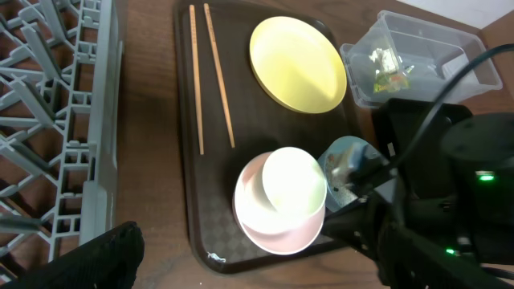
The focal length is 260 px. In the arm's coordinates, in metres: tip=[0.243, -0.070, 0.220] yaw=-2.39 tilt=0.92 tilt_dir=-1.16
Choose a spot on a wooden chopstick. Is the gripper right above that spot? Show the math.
Wooden chopstick: at (223, 101)
Going straight down, the gripper lands at: (174, 246)
Gap right in the picture ≈ 0.041 m
Gap up in the picture ≈ 0.192 m
Picture right, in the arm's axes = (cos(yaw), sin(yaw)) = (cos(-2.39), sin(-2.39)) = (-0.731, -0.683)
Picture up, in the arm's axes = (-sin(yaw), cos(yaw)) = (0.683, -0.731)
Move = gap right · picture right + gap up · picture up = 0.041 · (-0.731, -0.683) + 0.192 · (0.683, -0.731) = (0.101, -0.168) m
Goal = tip + move = (0.243, -0.070) + (0.101, -0.168) = (0.344, -0.238) m
Distance to move = √(0.101² + (-0.168)²) = 0.196 m
Lined up (within 0.02 m)? 0.196 ≥ 0.02, so no
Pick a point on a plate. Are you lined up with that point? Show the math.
Plate: at (297, 63)
Going straight down, the gripper lands at: (174, 246)
Gap right in the picture ≈ 0.165 m
Gap up in the picture ≈ 0.299 m
Picture right, in the arm's axes = (cos(yaw), sin(yaw)) = (cos(-2.39), sin(-2.39)) = (-0.731, -0.683)
Picture up, in the arm's axes = (-sin(yaw), cos(yaw)) = (0.683, -0.731)
Move = gap right · picture right + gap up · picture up = 0.165 · (-0.731, -0.683) + 0.299 · (0.683, -0.731) = (0.084, -0.331) m
Goal = tip + move = (0.243, -0.070) + (0.084, -0.331) = (0.327, -0.401) m
Distance to move = √(0.084² + (-0.331)²) = 0.341 m
Lined up (within 0.02 m)? 0.341 ≥ 0.02, so no
